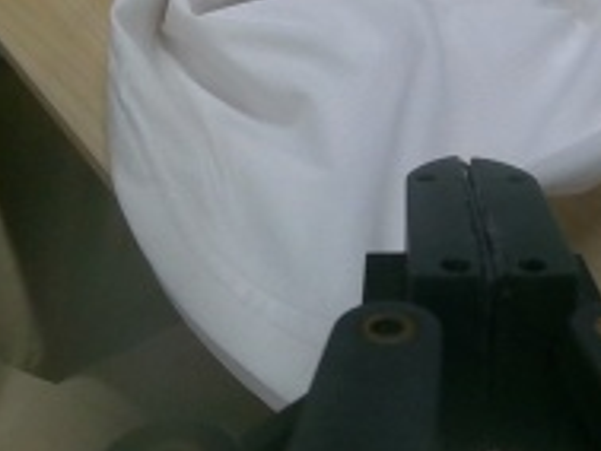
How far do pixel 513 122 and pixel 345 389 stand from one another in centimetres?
16.2

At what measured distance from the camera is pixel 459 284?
78 millimetres

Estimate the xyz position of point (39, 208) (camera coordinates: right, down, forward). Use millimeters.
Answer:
(-132, -10, 380)

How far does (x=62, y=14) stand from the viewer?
0.295m

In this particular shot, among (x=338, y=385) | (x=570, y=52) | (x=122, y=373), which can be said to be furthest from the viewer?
(x=122, y=373)

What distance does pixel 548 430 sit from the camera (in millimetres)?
79

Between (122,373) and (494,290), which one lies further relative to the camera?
(122,373)

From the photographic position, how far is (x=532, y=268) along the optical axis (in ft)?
0.260

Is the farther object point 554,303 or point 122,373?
point 122,373

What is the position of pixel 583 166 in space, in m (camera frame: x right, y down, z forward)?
(0.075, -0.015, 0.175)

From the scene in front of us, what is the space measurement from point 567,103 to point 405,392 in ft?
0.568

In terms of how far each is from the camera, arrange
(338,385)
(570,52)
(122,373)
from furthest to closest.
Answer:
(122,373) → (570,52) → (338,385)

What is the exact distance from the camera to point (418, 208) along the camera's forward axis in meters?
0.094

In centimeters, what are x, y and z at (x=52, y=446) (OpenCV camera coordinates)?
(-9.1, 8.3, 28.3)

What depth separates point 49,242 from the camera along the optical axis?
378mm

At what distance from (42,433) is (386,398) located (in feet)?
0.848

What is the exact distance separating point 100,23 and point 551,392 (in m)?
0.257

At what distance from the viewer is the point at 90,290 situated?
374 millimetres

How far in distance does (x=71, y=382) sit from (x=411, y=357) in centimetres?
27.8

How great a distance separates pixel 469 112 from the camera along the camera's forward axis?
0.685 ft

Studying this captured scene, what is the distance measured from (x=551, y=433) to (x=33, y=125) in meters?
0.361

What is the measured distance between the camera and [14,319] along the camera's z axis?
1.182 ft

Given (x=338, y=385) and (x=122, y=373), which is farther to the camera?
(x=122, y=373)
